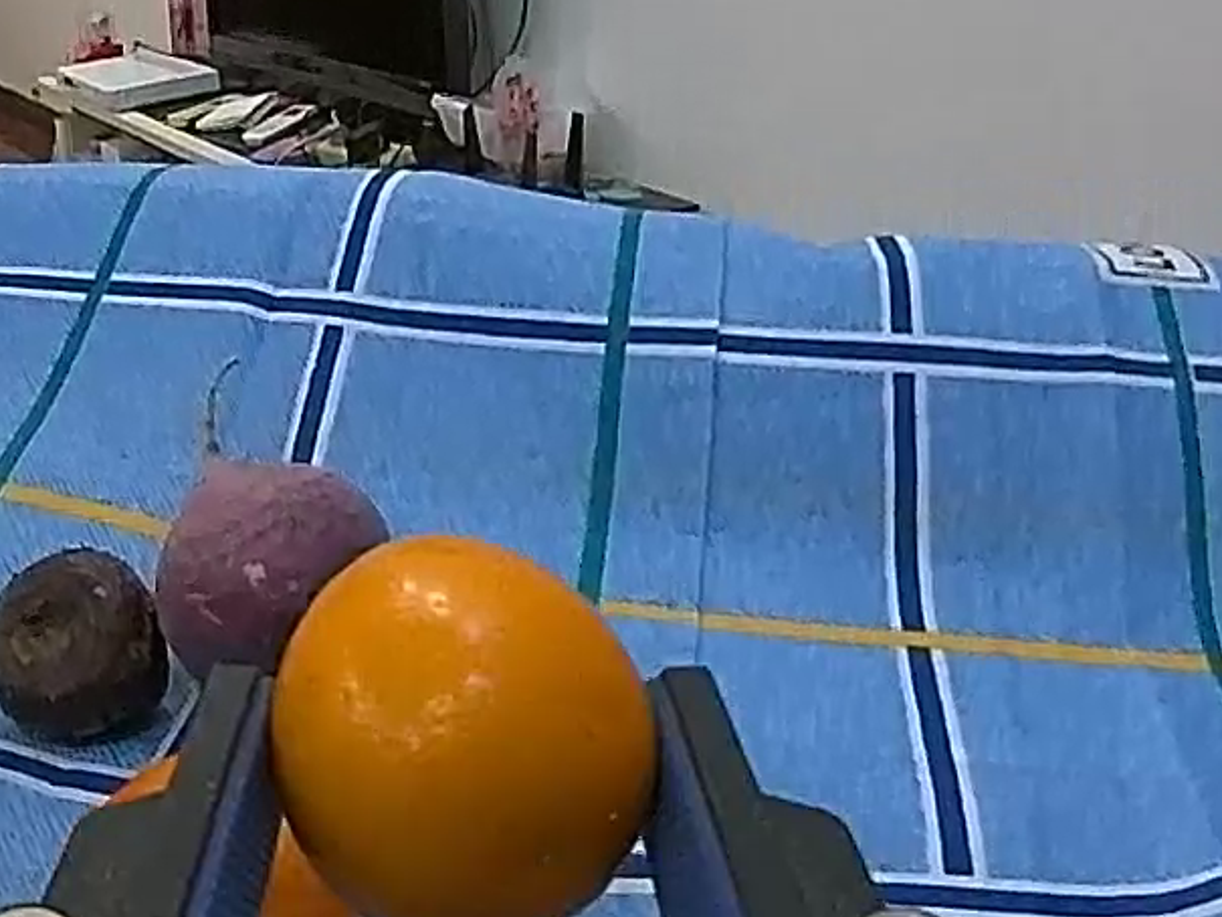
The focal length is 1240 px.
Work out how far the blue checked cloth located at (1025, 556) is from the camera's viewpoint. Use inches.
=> 10.9 in from the camera.
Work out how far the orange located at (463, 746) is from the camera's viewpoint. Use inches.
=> 3.9 in from the camera.
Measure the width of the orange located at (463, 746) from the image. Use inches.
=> Something like 1.4 in.
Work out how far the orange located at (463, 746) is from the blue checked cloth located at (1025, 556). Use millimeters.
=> Estimated: 225 mm.
